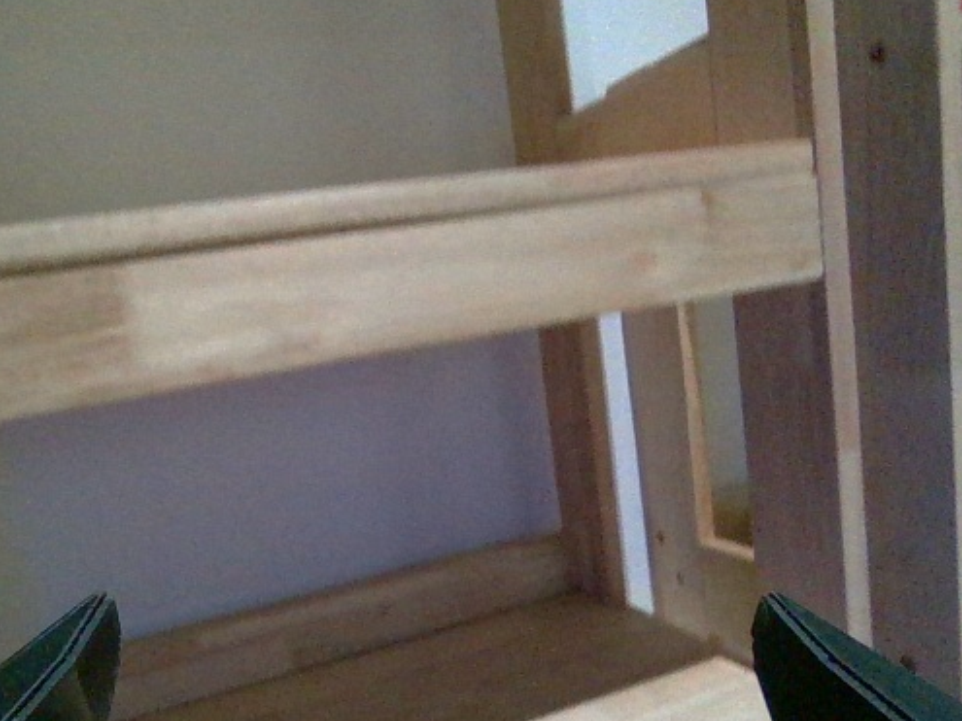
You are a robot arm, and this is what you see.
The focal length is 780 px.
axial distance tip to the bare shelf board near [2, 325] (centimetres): 18
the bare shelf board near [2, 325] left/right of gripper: left
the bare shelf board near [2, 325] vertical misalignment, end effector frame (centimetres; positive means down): 3
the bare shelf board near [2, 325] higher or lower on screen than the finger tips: higher
